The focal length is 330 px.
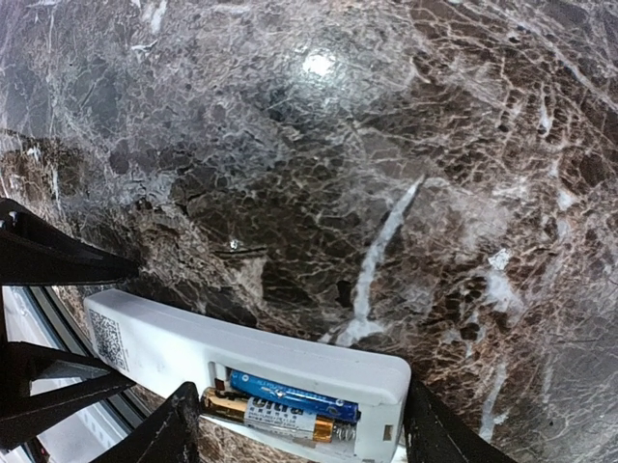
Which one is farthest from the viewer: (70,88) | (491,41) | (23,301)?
(23,301)

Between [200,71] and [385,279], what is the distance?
95 millimetres

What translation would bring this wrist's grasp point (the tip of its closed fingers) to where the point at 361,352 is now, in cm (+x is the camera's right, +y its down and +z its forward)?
(1.8, -1.6, 0.1)

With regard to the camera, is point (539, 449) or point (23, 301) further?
point (23, 301)

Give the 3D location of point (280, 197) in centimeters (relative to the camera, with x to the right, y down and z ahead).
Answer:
(-0.6, -1.1, 10.2)

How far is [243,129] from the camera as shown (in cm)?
10.4

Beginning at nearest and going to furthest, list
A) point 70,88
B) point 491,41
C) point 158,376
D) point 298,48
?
point 491,41 → point 298,48 → point 158,376 → point 70,88

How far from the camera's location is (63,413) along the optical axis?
10.6cm

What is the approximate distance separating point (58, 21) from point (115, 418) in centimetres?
28.2

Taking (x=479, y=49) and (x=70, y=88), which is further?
(x=70, y=88)

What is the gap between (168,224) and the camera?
0.412ft

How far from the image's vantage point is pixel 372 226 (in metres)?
0.092

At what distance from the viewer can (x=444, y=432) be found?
0.205 feet

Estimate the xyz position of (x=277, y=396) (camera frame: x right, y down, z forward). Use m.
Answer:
(-0.007, 0.049, 0.091)

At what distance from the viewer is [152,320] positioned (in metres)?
0.113

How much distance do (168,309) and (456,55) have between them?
0.132 metres

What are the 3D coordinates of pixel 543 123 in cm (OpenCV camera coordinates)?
(6.3, -2.8, 6.6)

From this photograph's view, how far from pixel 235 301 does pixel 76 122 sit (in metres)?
0.135

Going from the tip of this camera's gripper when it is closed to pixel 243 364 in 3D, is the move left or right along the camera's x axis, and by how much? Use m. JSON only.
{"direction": "left", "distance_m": 0.017}

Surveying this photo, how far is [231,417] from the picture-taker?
0.303 ft

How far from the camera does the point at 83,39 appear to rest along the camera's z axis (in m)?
0.138

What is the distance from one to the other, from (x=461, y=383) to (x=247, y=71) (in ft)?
0.397

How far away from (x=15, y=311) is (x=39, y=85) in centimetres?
22.8

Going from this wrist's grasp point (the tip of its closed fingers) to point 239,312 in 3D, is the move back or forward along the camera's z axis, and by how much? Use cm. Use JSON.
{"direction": "forward", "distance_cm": 2.4}

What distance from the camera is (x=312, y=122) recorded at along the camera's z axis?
9.3 cm

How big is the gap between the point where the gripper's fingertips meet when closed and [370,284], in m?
0.042

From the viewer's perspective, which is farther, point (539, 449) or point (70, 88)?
point (70, 88)
